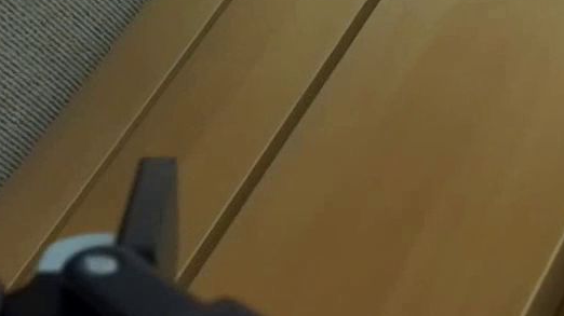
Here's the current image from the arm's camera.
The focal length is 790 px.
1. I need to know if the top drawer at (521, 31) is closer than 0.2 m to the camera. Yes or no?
No.
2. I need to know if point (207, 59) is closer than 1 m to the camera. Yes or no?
Yes.
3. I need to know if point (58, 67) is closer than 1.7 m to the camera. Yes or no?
Yes.
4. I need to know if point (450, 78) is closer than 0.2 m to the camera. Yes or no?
No.
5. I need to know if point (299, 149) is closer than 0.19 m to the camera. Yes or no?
No.
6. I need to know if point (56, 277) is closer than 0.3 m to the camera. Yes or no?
Yes.
